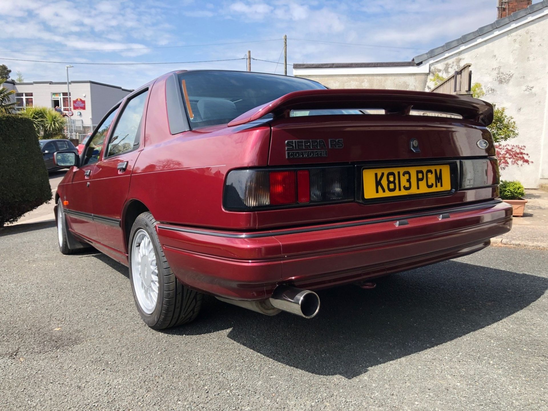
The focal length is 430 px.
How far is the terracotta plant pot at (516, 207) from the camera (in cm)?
640.2
